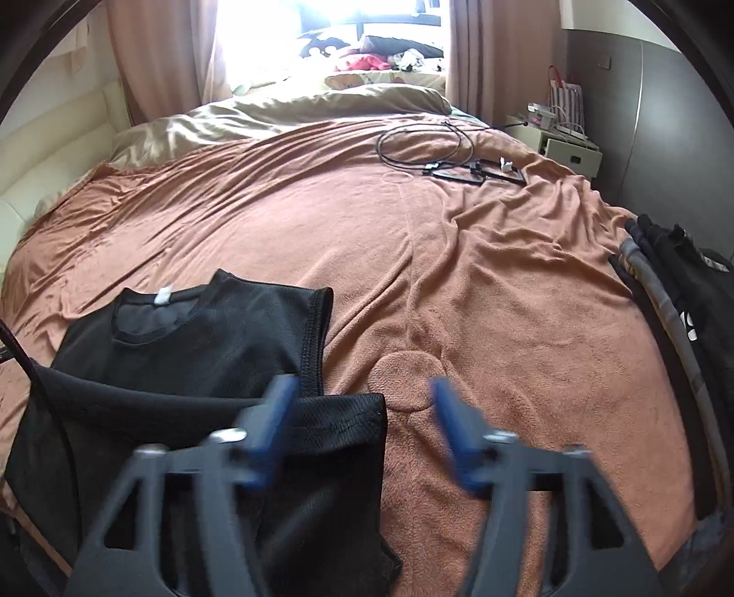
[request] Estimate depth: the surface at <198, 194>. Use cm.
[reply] Maybe 51.2 centimetres.
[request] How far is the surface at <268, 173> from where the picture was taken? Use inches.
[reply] It's about 19.9 inches away.
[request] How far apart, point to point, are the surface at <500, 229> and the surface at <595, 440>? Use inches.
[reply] roughly 10.2 inches
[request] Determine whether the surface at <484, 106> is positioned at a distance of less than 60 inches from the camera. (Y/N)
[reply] Y.
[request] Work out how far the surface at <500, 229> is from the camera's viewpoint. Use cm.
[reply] Depth: 31.7 centimetres.
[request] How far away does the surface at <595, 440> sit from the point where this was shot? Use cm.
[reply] About 13.6 centimetres.
